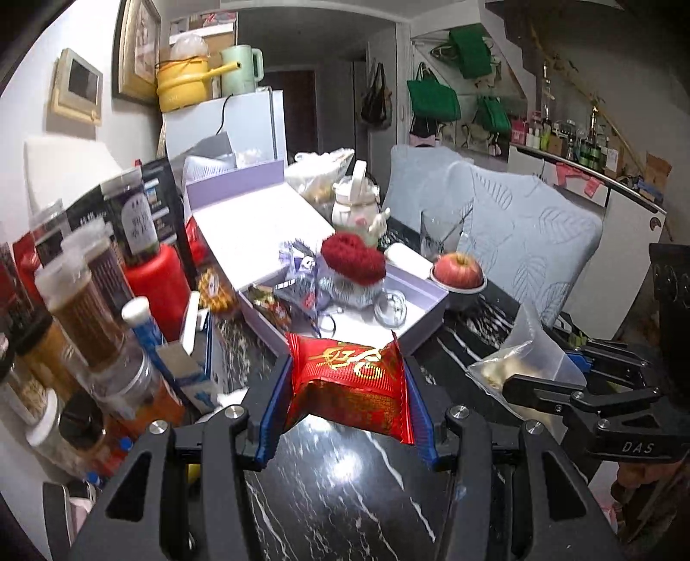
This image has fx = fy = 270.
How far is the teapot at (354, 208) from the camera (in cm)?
53.0
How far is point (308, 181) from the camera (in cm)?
53.7
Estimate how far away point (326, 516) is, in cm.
17.7
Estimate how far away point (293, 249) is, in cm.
41.7
